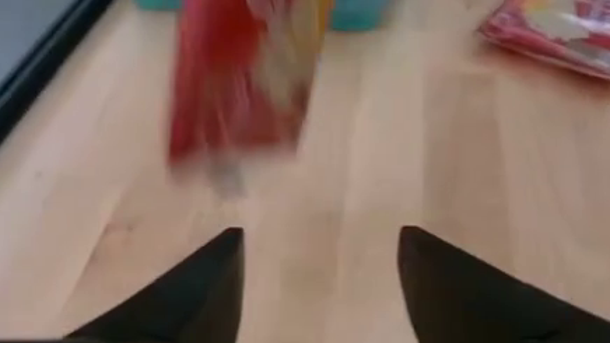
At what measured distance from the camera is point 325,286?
0.783 feet

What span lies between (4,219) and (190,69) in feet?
0.712

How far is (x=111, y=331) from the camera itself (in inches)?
2.33

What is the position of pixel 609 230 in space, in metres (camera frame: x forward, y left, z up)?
(0.252, -0.165, -0.032)

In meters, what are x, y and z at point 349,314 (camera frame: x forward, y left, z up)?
(0.229, -0.022, -0.072)

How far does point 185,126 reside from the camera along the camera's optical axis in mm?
141

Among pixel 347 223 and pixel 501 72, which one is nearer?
pixel 347 223

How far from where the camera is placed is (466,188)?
0.275m

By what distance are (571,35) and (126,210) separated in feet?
1.101

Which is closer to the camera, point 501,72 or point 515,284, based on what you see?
point 515,284

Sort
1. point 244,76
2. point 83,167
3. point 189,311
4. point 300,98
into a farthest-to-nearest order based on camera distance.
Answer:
point 83,167 > point 300,98 > point 244,76 > point 189,311

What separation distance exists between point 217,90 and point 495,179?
0.198m

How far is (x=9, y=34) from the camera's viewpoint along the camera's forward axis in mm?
1918

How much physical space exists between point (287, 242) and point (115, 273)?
9.8 centimetres

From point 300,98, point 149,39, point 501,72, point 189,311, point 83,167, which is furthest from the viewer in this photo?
point 149,39

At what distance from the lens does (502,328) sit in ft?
0.215

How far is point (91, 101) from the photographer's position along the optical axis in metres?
0.343

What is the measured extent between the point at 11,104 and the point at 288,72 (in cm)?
26.3

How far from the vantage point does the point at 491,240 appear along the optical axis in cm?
25.2

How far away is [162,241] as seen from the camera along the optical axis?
0.260 meters

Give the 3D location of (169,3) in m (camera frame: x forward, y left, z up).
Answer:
(0.409, 0.124, 0.154)

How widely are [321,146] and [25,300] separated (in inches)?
7.70

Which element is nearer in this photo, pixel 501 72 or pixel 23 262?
pixel 23 262
